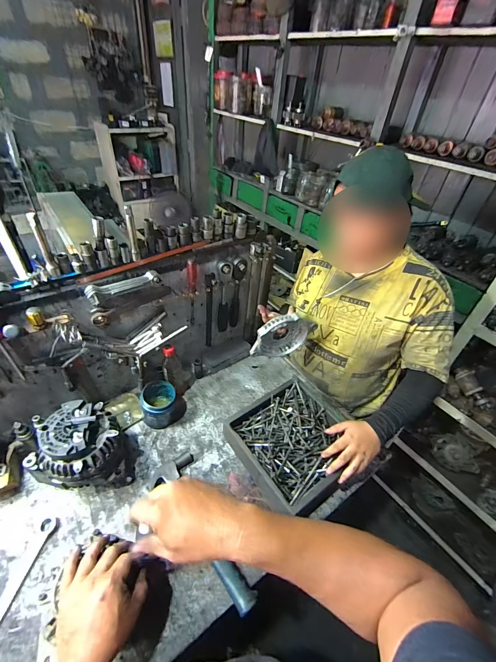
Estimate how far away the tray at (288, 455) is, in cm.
74.2
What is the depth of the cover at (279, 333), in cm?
79.4
